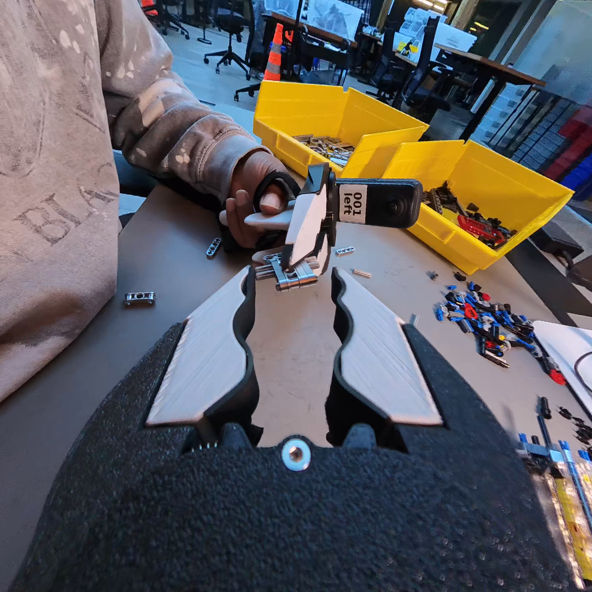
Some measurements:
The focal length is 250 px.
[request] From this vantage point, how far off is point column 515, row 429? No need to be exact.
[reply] Close to 23 centimetres.
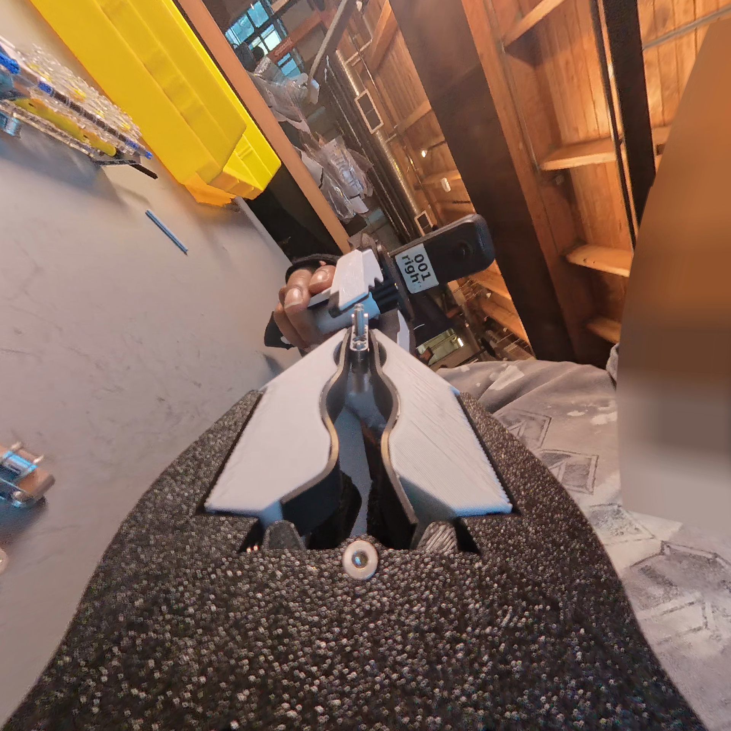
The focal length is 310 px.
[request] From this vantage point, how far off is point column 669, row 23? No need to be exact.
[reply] Close to 209 centimetres.
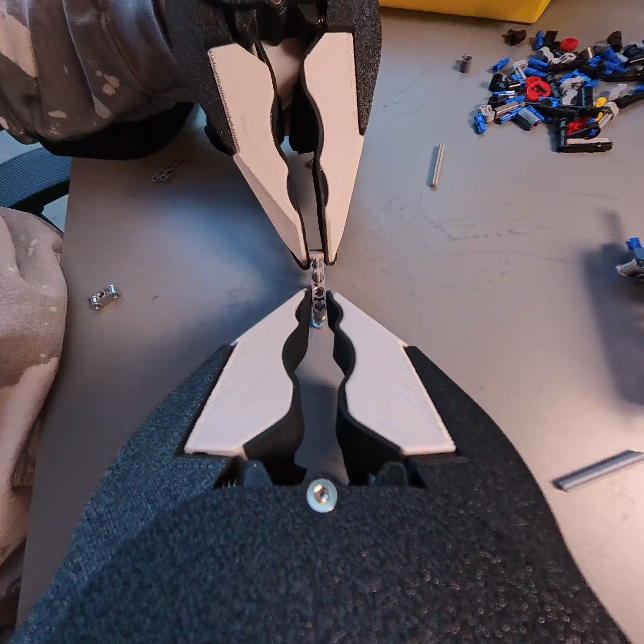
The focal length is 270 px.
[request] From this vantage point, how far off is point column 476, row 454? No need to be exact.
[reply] Close to 6 centimetres.
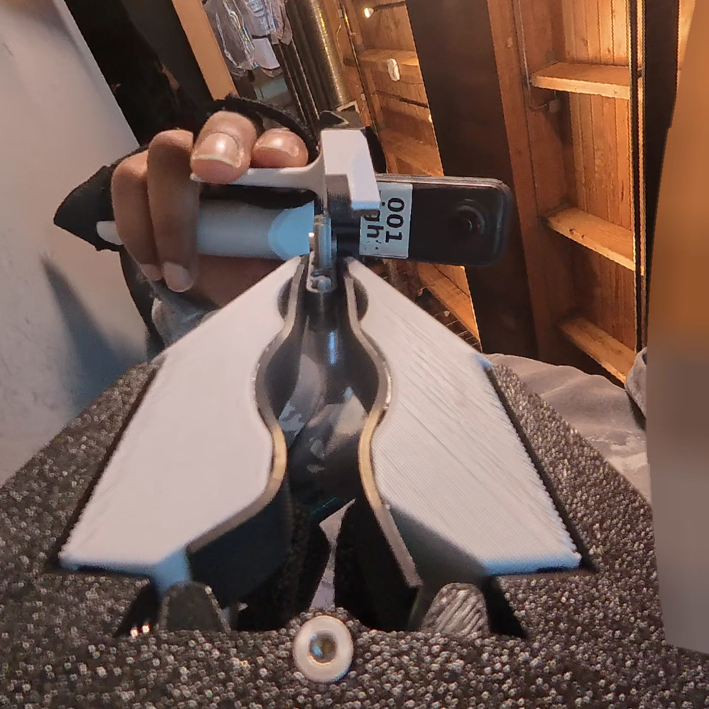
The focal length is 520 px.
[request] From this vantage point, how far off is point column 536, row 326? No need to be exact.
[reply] Close to 499 centimetres.
